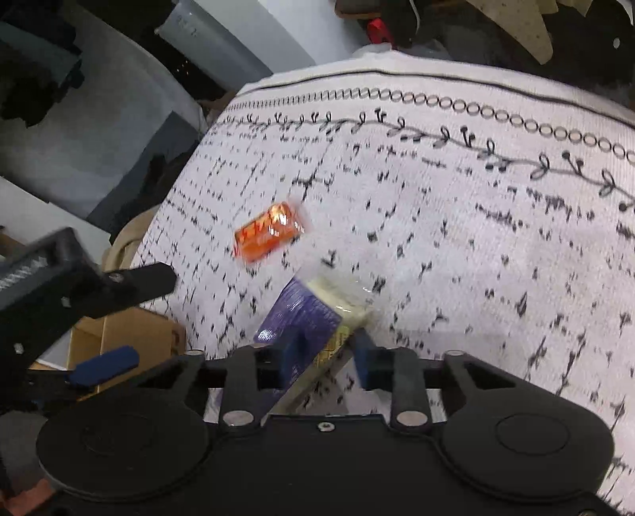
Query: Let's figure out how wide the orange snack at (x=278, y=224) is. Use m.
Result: 0.027 metres.
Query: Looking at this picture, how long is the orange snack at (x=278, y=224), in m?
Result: 0.056 metres.
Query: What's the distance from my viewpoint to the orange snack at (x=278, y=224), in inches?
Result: 8.4 inches.
